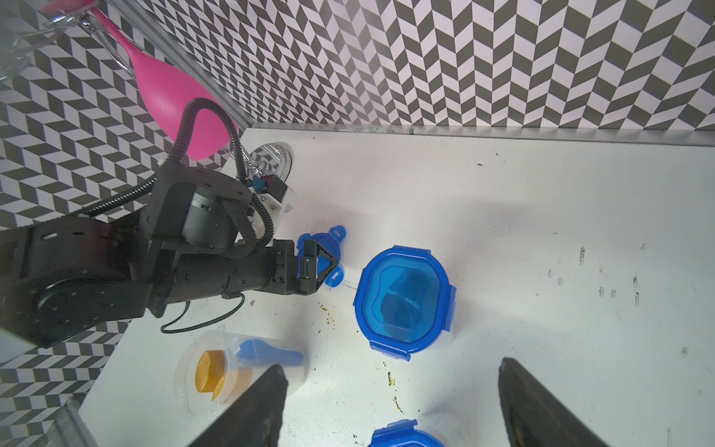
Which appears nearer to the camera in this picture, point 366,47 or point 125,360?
point 366,47

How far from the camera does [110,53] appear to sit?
33.4cm

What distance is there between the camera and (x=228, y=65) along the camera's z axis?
54.9cm

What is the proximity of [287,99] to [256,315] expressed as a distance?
443mm

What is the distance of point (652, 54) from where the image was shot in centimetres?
26.6

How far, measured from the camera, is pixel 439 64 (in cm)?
37.0

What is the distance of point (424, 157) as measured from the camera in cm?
44.6

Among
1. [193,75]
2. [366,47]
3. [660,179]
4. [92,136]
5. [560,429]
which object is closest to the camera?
[560,429]

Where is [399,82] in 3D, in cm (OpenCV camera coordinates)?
(3.7, -24.0, 42.2)

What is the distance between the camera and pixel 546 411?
2.58 inches

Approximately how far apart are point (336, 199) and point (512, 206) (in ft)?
0.972

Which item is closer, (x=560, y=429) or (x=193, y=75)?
(x=560, y=429)

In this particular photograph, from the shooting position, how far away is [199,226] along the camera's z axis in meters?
0.236

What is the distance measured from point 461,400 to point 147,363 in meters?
0.581

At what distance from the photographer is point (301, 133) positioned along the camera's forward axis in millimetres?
596

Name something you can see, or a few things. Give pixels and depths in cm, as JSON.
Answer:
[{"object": "toothbrush", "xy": [270, 354], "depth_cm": 31.1}, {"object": "gold-capped bottle", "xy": [210, 371], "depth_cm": 29.0}]

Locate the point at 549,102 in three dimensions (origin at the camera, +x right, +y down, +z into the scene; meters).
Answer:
(0.242, -0.174, 0.352)

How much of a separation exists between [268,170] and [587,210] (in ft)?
1.902
